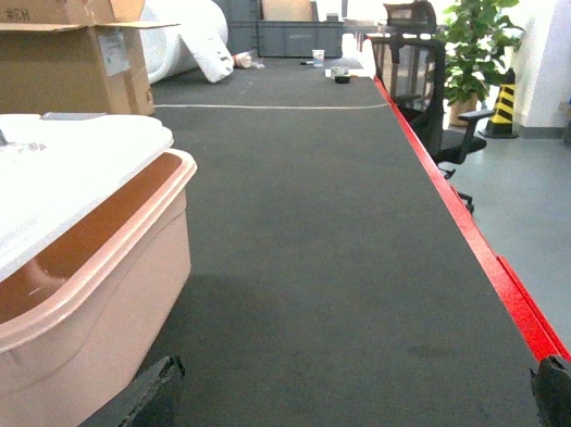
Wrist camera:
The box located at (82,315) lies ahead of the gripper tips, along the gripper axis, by 0.140 m.
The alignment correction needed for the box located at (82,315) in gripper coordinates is 0.155 m to the left and 0.089 m down.
